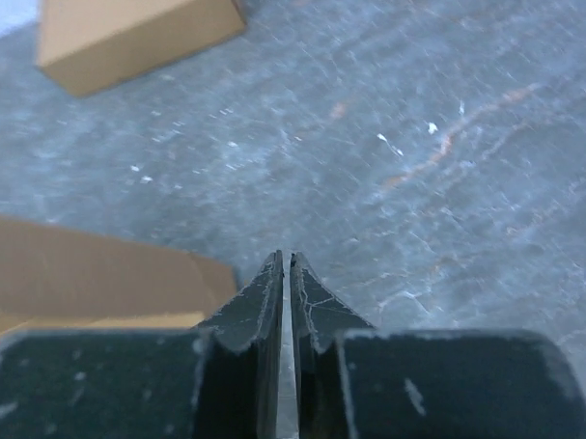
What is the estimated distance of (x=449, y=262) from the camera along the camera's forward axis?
0.318m

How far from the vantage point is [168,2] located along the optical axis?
42.3 cm

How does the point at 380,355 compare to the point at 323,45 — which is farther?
the point at 323,45

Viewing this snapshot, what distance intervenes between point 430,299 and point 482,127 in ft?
0.545

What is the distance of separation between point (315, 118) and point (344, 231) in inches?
5.06

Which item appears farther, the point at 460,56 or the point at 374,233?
the point at 460,56

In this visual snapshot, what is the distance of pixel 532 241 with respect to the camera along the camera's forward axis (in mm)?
305

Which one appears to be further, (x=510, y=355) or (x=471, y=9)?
(x=471, y=9)

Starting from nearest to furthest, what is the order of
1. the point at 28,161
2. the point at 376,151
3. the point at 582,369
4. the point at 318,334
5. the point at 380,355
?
the point at 380,355 < the point at 318,334 < the point at 582,369 < the point at 376,151 < the point at 28,161

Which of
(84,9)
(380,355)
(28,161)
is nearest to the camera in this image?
(380,355)

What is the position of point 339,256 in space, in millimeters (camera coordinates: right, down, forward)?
(42, 34, 345)

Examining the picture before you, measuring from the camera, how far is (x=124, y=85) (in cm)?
49.3

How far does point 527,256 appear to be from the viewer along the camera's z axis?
0.303 metres

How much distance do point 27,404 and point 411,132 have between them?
1.224 ft

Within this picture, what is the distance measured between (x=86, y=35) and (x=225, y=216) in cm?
28.8

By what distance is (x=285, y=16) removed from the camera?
454mm

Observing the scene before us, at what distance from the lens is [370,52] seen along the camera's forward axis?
405mm

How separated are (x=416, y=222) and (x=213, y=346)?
32.4 centimetres

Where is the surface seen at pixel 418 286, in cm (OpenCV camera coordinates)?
(10.6, 5.6, 31.8)

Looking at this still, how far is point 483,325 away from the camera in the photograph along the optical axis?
29.6 cm

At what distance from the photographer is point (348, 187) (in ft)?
1.192

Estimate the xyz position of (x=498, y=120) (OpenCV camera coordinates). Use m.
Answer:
(0.189, -0.091, 0.344)

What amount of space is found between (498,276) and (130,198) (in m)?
0.382
